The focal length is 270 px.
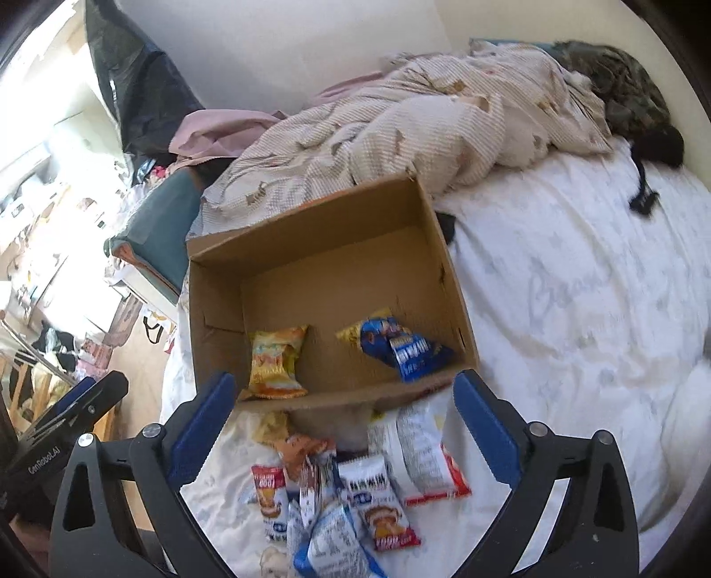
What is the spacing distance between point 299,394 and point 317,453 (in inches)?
2.72

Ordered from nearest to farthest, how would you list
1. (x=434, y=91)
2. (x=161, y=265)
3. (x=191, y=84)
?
(x=434, y=91) < (x=161, y=265) < (x=191, y=84)

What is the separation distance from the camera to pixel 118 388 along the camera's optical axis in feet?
0.421

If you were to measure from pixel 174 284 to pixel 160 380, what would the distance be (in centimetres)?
92.2

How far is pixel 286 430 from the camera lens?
0.261m

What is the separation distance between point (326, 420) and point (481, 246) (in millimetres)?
293

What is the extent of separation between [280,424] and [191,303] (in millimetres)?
174

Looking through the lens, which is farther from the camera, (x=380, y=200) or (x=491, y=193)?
(x=491, y=193)

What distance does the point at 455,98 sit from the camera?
345mm

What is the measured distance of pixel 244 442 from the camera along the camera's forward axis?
29.5 centimetres

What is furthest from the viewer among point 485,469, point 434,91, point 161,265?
point 161,265

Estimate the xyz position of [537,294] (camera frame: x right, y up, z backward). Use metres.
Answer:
(0.220, 0.001, -0.257)

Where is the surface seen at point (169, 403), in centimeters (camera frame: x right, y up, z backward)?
(-31.3, -19.2, -38.9)

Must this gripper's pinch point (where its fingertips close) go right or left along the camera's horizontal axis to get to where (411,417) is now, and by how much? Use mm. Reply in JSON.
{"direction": "right", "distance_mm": 52}

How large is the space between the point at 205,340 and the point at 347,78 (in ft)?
5.104

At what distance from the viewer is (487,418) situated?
75 mm

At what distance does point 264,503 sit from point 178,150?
1056 mm

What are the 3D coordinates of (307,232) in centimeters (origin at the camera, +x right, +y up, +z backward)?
(-4.1, 7.0, -29.9)

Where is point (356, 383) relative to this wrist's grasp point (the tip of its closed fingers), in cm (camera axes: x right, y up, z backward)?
(1.2, -6.1, -16.5)

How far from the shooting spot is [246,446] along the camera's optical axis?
0.290 metres

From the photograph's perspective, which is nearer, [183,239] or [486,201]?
[486,201]

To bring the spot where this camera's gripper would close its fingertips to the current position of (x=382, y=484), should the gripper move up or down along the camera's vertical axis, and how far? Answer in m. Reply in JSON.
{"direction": "down", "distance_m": 0.118}

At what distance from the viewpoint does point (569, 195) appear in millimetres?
308

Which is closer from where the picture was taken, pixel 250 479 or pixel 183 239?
pixel 250 479

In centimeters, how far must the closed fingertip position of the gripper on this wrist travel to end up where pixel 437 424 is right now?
11.6

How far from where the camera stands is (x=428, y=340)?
0.940ft

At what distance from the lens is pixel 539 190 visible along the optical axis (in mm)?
346
